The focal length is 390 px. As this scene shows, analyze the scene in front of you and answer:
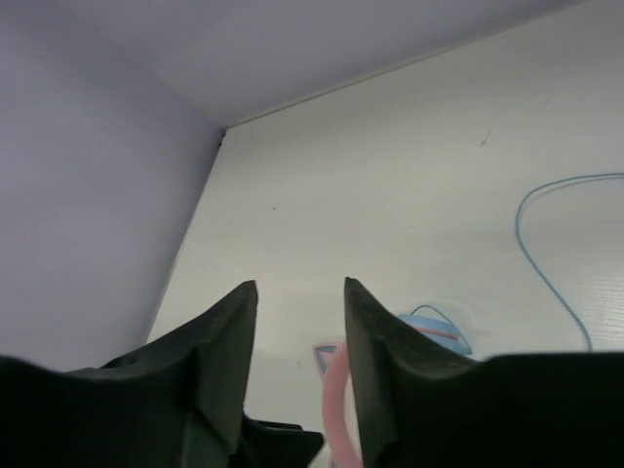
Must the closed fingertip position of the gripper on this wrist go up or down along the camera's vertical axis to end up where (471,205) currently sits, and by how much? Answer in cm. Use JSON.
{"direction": "up", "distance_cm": 5.7}

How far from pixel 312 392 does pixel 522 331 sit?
26.0 cm

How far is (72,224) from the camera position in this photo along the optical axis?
758mm

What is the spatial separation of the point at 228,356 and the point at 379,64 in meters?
0.700

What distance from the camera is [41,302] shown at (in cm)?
72.0

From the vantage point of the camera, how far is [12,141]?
0.686 meters

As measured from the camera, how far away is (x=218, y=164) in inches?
36.24

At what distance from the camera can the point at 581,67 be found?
0.445m

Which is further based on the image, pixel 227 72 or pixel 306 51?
pixel 227 72

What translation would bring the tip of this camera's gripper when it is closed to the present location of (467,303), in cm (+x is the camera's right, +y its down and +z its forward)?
(17.1, 5.3, 26.5)

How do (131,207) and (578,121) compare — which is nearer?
(578,121)

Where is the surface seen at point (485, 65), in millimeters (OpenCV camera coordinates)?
(241, -241, 538)

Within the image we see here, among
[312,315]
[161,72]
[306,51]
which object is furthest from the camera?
[161,72]

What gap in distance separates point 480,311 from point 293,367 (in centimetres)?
25.7

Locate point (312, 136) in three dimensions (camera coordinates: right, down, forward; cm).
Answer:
(-0.3, -18.8, 72.8)

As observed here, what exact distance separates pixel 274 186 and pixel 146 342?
43.5cm

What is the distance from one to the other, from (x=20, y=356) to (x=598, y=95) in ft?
3.185

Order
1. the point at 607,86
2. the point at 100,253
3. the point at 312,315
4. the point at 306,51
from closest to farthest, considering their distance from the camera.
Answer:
the point at 607,86, the point at 312,315, the point at 306,51, the point at 100,253

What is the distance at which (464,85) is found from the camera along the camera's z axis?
21.52 inches

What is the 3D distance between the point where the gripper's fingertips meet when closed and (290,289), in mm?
452

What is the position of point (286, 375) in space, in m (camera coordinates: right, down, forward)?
(-0.038, 0.191, 0.529)

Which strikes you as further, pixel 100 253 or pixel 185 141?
pixel 185 141

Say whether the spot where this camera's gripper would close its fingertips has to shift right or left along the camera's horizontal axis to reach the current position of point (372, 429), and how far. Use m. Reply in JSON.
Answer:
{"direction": "right", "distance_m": 0.018}

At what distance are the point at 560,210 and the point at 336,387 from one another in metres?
0.312

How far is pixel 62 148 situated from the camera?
74.3 cm

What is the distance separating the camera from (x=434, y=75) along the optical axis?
0.594 meters

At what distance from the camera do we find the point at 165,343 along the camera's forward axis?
0.086 meters
